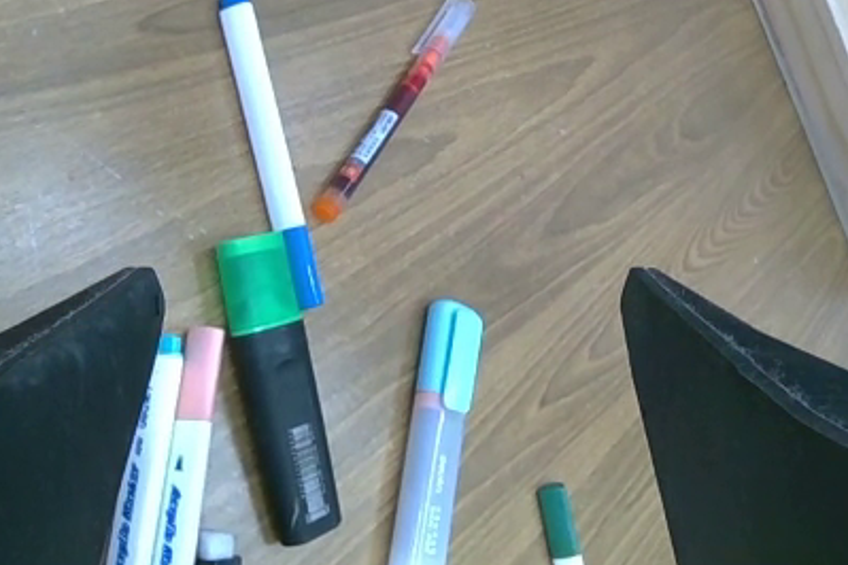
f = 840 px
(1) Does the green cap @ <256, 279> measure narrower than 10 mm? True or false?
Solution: false
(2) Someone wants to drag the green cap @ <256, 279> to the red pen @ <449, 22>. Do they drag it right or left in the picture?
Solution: right
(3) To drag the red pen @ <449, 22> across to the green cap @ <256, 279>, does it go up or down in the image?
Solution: down
